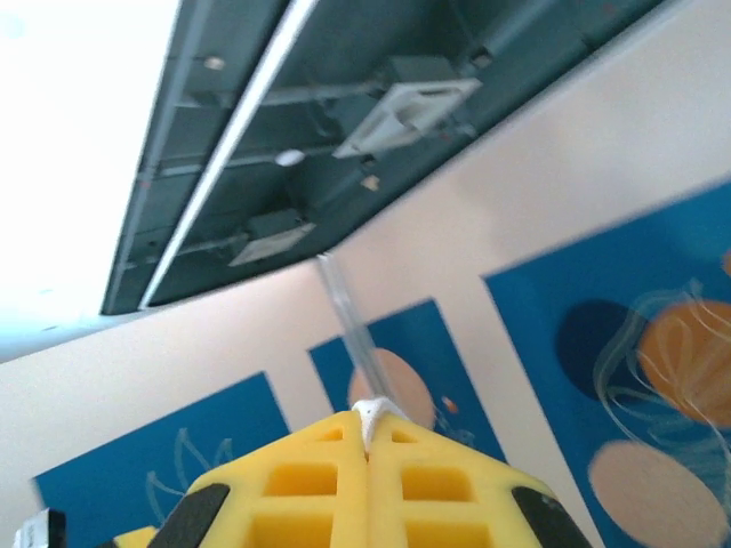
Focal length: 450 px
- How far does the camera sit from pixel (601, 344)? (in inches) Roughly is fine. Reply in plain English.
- In this image, the depth of pixel (601, 344) is roughly 25 inches.
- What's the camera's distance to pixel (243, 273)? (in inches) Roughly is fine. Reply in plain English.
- Pixel (243, 273) sits 228 inches from the camera.
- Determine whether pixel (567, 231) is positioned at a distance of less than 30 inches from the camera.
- yes
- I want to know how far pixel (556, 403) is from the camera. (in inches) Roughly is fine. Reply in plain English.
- The z-distance from the camera to pixel (556, 403) is 28 inches.
